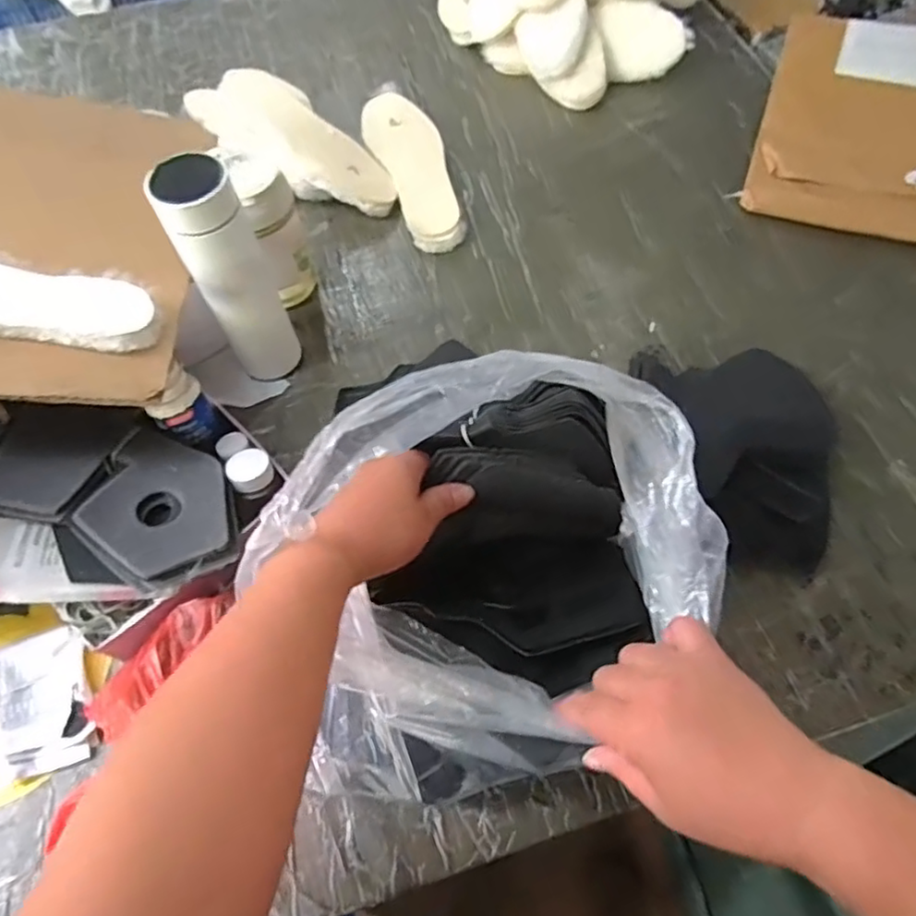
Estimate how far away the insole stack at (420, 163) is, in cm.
77.1
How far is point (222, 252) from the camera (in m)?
0.546
